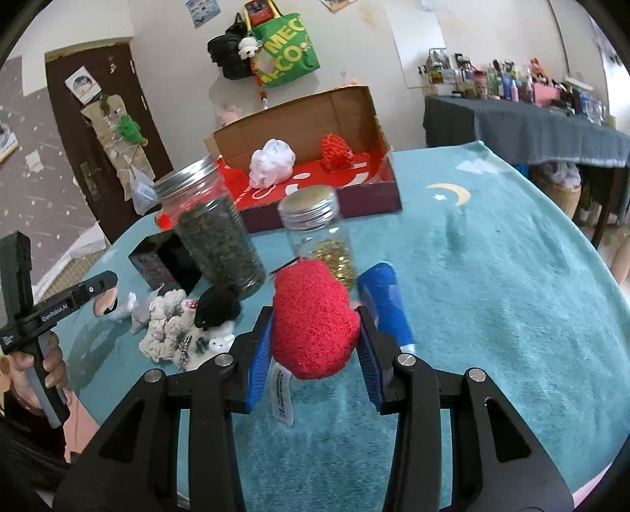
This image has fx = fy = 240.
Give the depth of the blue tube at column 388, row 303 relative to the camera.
approximately 14.8 cm
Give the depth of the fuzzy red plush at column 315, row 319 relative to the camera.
approximately 9.9 cm
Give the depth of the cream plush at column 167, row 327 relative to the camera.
approximately 17.4 cm
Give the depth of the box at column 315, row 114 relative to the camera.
approximately 42.5 cm
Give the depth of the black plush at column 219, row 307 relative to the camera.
approximately 17.3 cm
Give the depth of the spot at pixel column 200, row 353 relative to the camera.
approximately 16.0 cm
